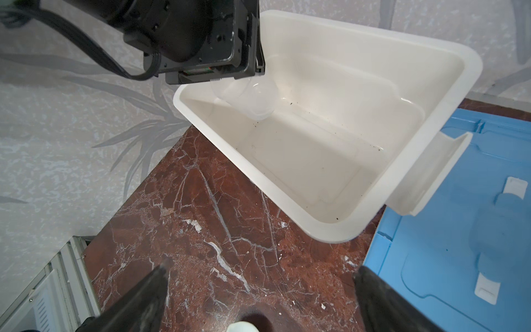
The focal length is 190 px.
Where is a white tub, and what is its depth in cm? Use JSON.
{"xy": [373, 88], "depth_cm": 27.0}
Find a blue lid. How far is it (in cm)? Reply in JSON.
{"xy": [430, 253], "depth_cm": 25.5}
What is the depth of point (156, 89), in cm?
49.3
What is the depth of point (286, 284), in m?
0.30
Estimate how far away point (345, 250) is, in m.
0.29
